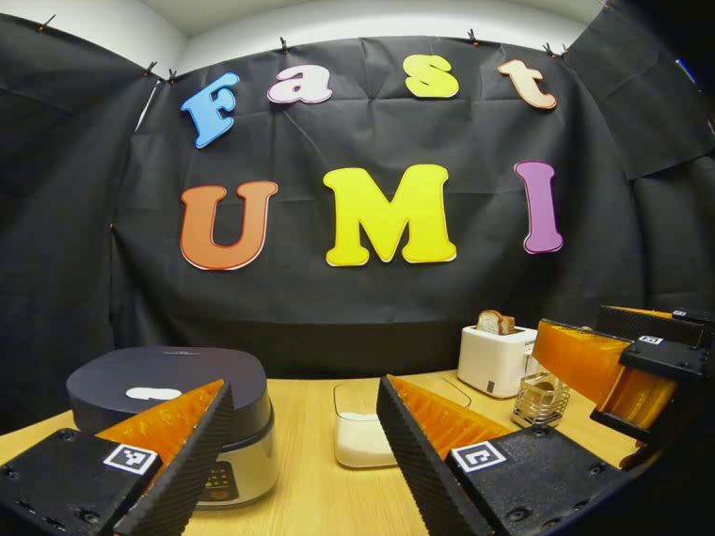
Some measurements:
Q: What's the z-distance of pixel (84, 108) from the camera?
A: ~21.7 inches
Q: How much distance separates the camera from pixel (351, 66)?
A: ~31.5 inches
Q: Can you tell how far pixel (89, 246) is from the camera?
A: ~25.9 inches
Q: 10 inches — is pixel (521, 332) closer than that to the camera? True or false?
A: false
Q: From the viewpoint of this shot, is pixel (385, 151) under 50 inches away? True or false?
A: true
